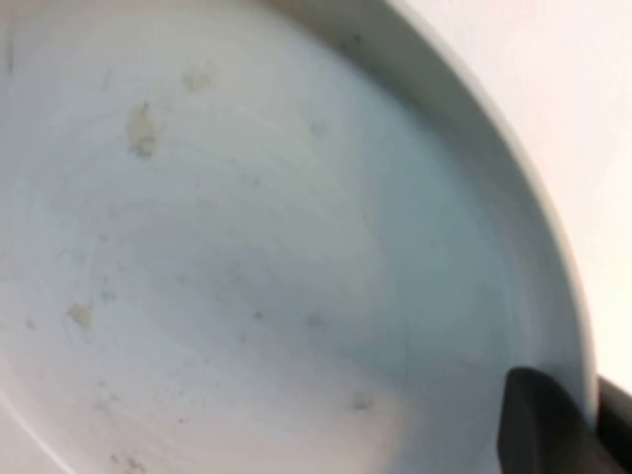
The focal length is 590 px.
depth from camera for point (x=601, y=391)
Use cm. 10.0 cm.
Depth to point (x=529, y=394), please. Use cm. 10.1 cm.
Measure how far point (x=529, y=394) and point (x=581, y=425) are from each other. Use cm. 1.2 cm.
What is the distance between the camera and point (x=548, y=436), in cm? 8.8 cm.
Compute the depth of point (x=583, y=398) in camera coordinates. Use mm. 99 mm.
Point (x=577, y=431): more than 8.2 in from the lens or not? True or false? False.
